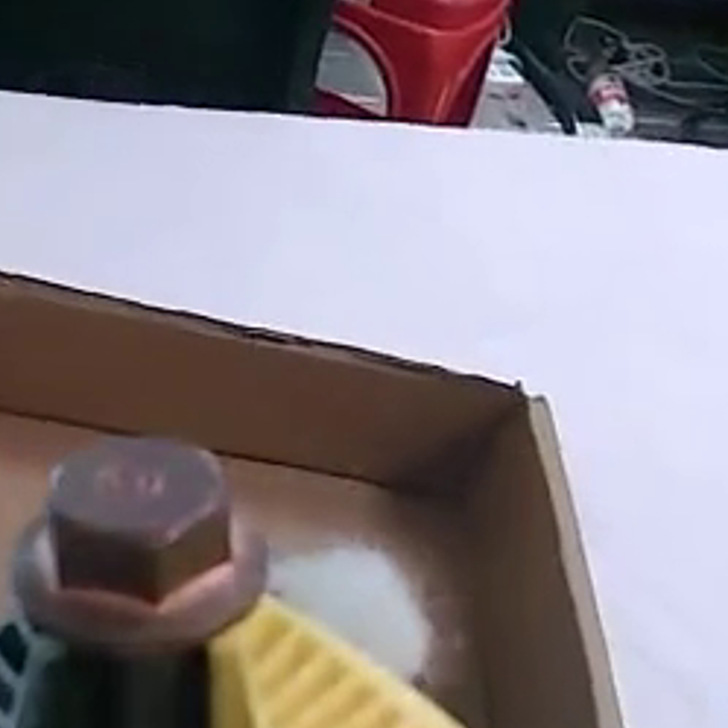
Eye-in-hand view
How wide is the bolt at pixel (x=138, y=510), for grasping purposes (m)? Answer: 0.016
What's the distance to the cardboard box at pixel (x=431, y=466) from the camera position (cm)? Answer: 36.9
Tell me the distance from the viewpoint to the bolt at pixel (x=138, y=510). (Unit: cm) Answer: 11.5
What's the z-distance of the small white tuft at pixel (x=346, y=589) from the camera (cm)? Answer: 34.3
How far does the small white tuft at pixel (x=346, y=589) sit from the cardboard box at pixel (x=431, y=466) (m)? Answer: 0.048
